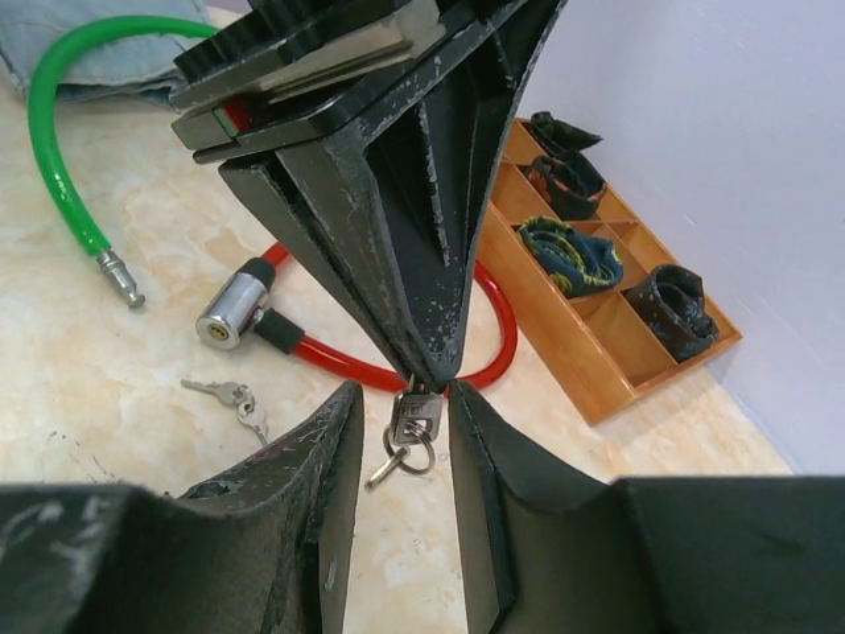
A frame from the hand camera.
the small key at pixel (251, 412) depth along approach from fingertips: 57 mm
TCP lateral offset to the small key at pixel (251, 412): 85 mm to the left
